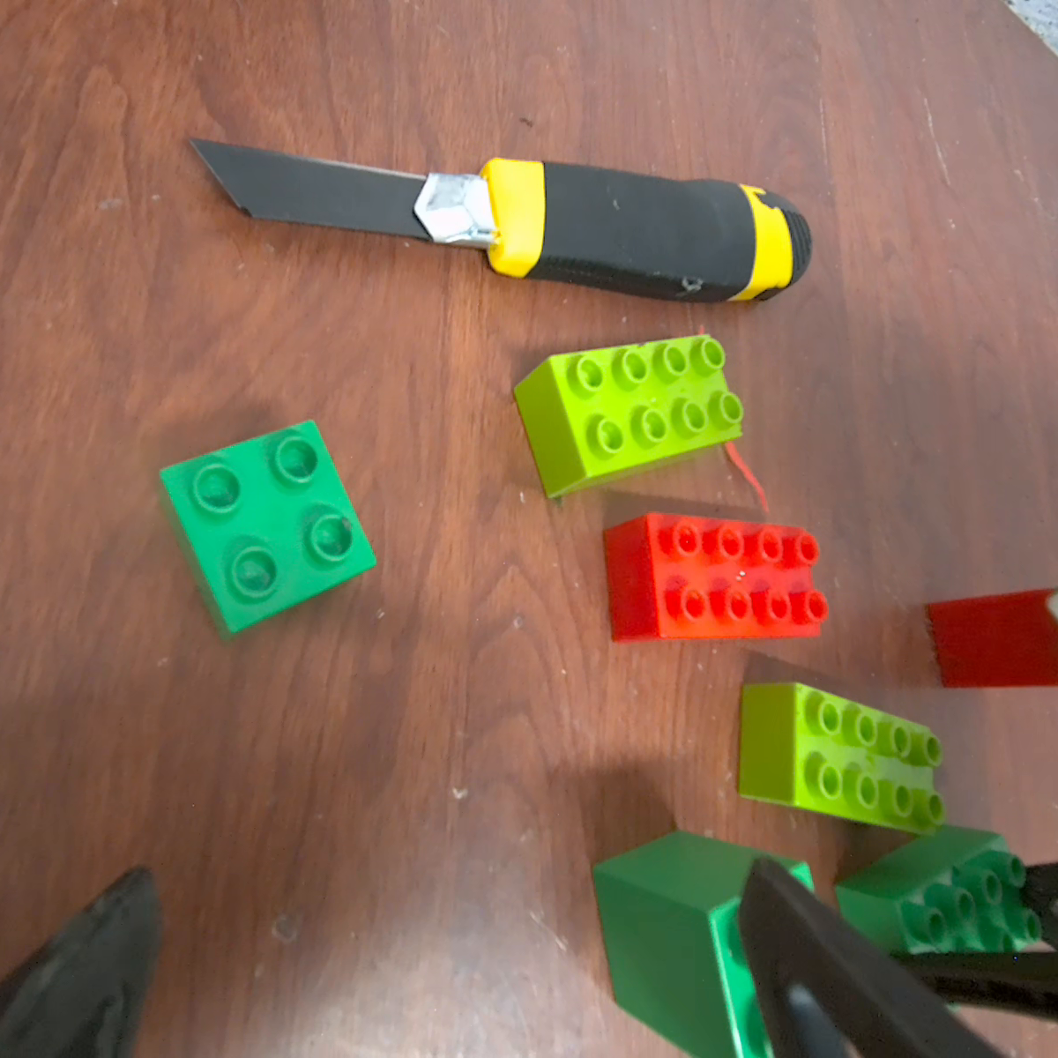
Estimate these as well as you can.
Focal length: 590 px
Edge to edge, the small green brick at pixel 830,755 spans 30 mm.
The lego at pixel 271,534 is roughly 31 mm across.
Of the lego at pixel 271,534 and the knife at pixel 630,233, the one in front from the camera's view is the lego.
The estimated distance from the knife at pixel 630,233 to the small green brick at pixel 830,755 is 155 mm.
